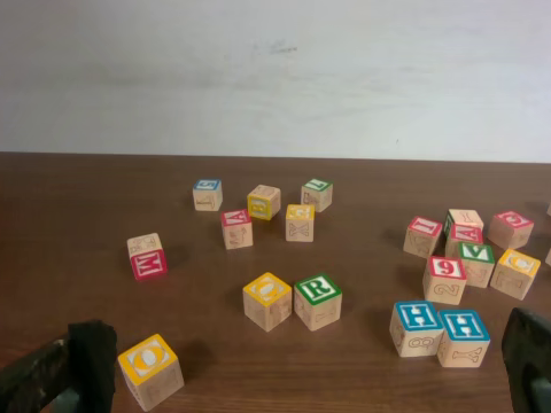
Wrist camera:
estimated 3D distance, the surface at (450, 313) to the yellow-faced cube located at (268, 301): 14.5 cm
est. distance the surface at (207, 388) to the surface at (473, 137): 54.5 cm
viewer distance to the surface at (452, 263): 33.5 cm
